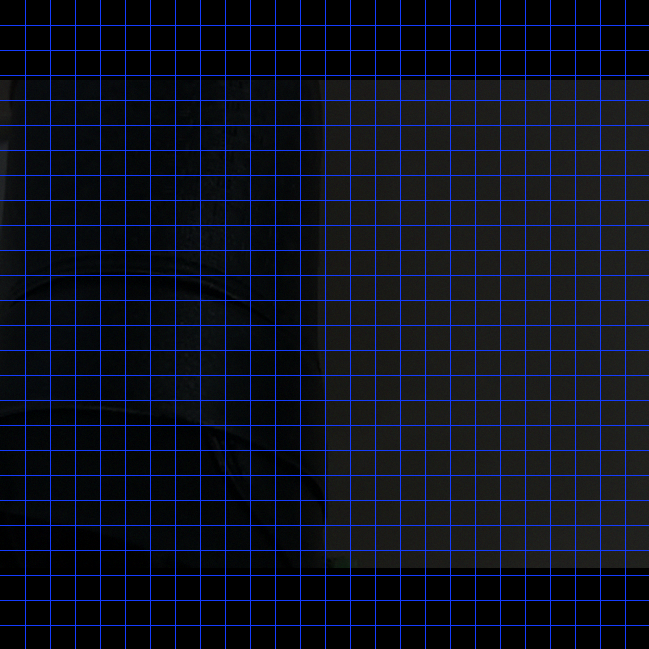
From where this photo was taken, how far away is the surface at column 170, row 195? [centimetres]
10.3 centimeters

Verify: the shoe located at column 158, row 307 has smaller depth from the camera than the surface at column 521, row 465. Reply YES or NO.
YES

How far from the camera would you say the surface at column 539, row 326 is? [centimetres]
42.0 centimeters

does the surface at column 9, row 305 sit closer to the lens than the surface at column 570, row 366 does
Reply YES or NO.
YES

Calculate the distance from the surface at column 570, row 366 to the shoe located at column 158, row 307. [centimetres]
38.8 centimeters

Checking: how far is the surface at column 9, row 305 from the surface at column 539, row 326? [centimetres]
37.9 centimeters

